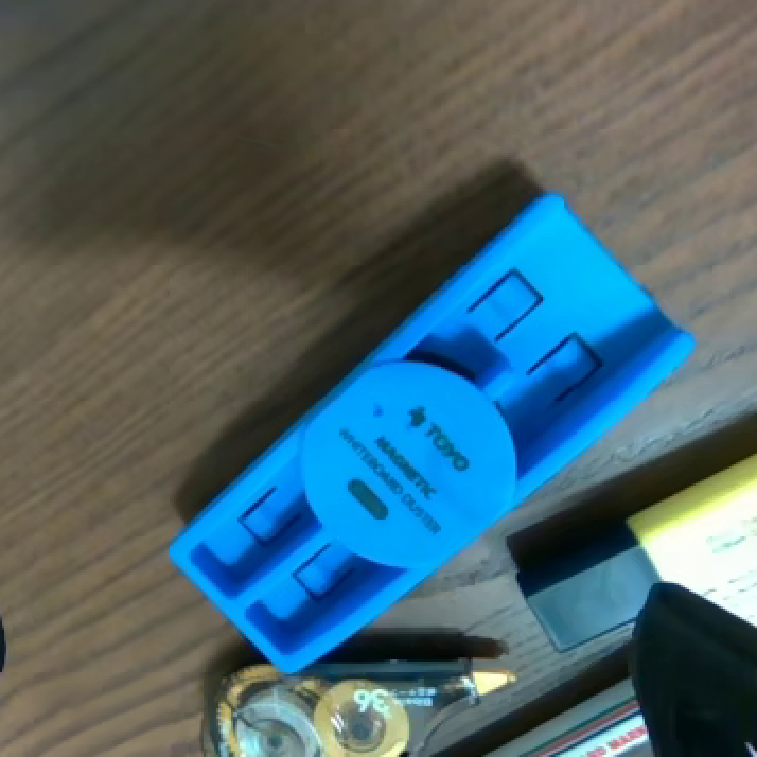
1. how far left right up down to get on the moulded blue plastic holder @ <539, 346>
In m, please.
Right 0.058 metres; up 0.003 metres
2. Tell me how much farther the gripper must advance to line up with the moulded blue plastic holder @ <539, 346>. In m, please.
0.087 metres
